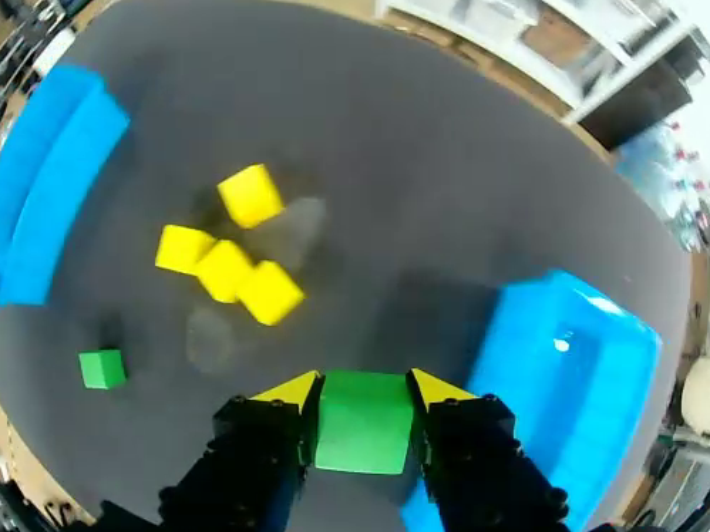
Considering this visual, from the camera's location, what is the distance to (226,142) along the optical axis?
22.3 centimetres

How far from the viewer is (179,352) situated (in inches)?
7.89

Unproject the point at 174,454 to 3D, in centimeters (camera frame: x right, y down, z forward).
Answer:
(-16.0, 16.1, 18.7)

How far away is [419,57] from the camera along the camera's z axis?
0.247 metres

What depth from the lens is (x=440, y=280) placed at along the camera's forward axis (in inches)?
8.61

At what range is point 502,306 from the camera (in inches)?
8.32

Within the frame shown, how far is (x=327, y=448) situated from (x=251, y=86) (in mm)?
284

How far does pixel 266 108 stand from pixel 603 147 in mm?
1687

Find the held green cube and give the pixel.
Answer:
(363, 426)

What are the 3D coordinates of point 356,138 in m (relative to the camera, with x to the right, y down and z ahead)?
(0.000, -0.103, 0.230)

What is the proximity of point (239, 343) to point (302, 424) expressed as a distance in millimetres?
144

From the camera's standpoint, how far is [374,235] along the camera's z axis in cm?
22.0

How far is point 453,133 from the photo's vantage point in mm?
236

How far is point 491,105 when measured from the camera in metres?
0.244

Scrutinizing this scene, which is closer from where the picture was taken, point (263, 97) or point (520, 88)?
point (263, 97)

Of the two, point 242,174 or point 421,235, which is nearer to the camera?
point 242,174

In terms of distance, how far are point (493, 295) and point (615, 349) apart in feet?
0.530

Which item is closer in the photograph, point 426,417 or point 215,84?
point 426,417
